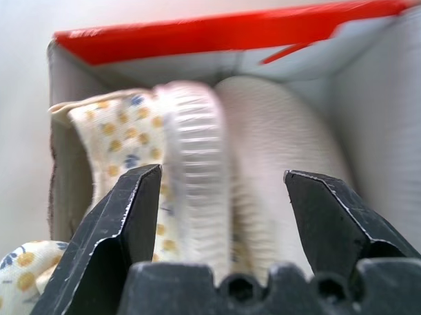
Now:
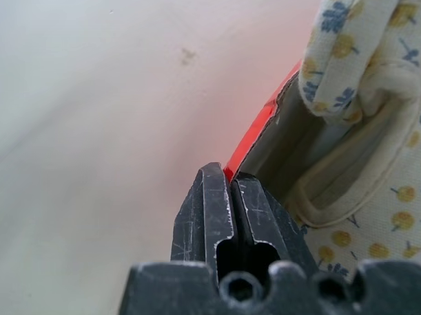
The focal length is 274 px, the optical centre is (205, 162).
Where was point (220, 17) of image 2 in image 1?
out of view
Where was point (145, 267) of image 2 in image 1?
on the gripper
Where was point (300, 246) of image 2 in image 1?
on the gripper
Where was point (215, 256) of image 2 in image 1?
on the gripper
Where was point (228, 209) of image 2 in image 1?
on the gripper
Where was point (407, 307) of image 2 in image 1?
on the gripper
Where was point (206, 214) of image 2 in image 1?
on the gripper
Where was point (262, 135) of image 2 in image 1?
moved
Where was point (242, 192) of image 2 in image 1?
on the gripper
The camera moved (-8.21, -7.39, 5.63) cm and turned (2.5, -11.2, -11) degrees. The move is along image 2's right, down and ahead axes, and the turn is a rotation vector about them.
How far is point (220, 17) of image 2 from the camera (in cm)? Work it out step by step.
Same point in image 1: out of view, so can't triangulate
Estimated depth ~ 16.2 cm
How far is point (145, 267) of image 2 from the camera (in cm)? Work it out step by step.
Same point in image 1: it moves with the camera, so can't triangulate
Estimated depth ~ 5.1 cm
